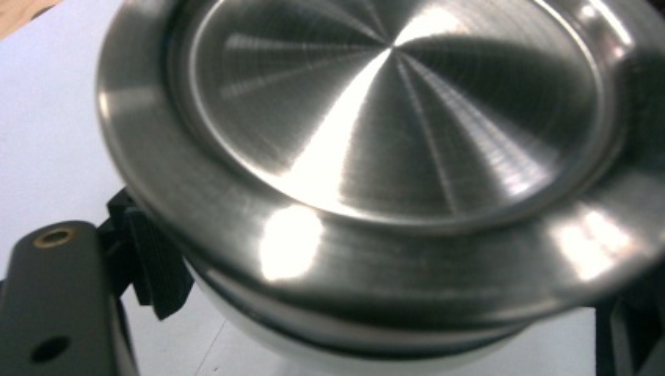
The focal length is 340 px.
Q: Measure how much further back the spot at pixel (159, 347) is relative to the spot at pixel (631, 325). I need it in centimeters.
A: 12.5
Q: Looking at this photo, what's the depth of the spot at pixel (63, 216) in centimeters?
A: 21.7
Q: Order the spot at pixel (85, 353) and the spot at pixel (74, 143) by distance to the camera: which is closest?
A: spot at pixel (85, 353)
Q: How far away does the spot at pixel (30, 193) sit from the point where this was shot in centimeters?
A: 22.4
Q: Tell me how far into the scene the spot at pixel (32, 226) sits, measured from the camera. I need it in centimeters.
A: 21.2
